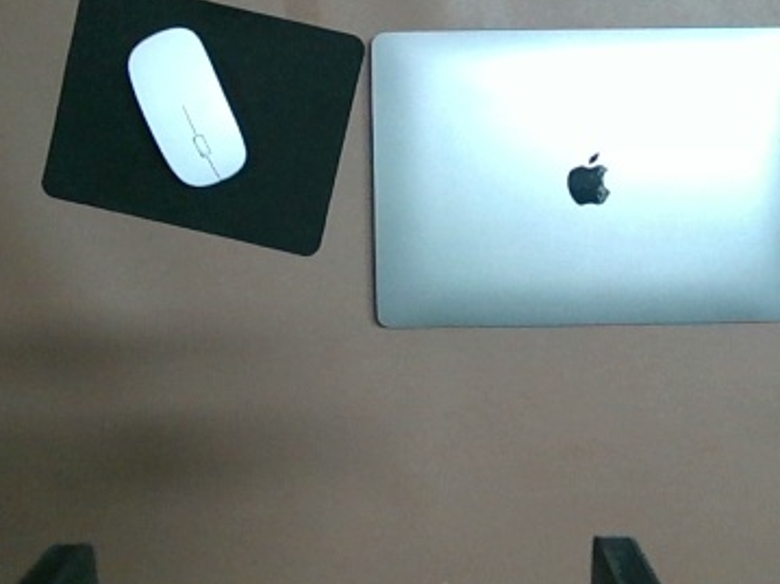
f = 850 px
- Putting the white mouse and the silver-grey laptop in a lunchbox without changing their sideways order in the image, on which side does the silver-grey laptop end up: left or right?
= right
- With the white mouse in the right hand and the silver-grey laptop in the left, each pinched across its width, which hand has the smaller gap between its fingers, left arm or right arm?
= right arm
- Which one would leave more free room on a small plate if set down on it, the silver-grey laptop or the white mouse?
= the white mouse
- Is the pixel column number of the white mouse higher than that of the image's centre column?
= no
